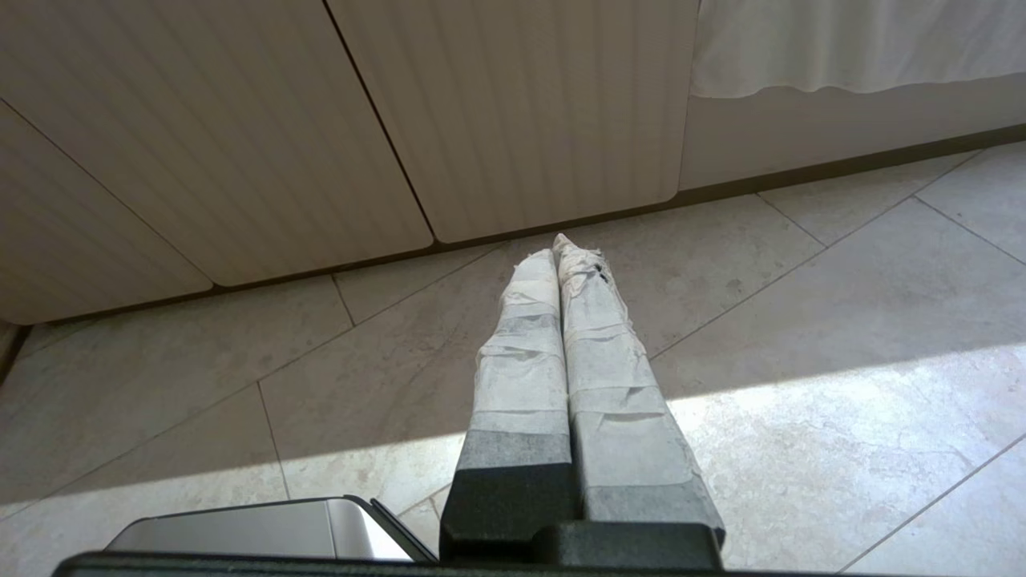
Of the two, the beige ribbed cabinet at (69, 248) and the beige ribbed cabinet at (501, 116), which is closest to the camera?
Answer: the beige ribbed cabinet at (501, 116)
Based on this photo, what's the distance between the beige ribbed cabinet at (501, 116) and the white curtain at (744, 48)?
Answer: 32.6 cm
